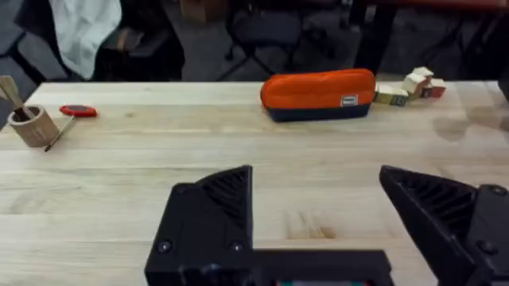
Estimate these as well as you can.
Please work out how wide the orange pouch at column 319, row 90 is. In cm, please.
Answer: 10 centimetres.
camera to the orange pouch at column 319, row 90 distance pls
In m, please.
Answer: 0.57 metres.
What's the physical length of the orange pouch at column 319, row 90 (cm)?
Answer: 23 centimetres.
